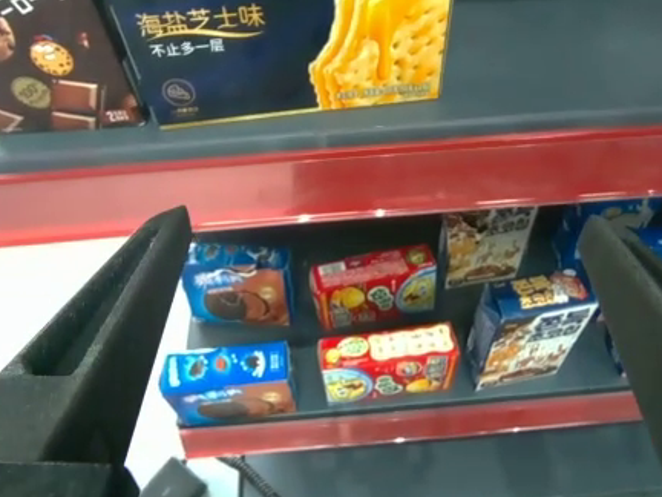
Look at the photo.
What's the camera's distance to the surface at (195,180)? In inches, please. Maybe 10.4 inches.
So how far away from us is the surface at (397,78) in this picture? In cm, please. That's 26.4 centimetres.
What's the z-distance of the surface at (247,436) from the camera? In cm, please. That's 57.8 centimetres.
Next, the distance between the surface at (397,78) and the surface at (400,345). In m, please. About 0.340 metres.
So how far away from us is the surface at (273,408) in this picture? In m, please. Close to 0.560 metres.
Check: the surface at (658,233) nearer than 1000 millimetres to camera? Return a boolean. True
